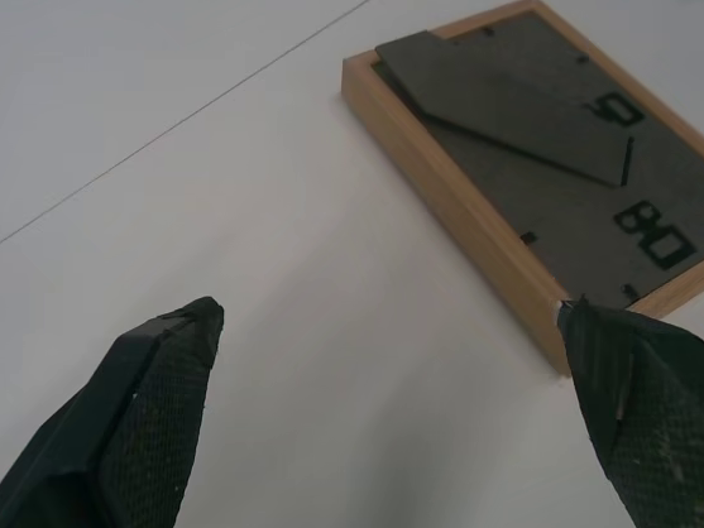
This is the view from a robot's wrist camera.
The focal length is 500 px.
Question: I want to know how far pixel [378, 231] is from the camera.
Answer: Depth: 0.209 meters.

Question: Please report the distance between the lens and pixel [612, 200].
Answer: The camera is 0.196 meters from pixel [612, 200].

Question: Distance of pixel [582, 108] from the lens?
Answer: 0.219 meters or so.

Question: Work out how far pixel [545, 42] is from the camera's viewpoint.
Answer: Somewhere near 0.242 meters.

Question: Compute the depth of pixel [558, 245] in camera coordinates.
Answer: About 0.183 meters from the camera.

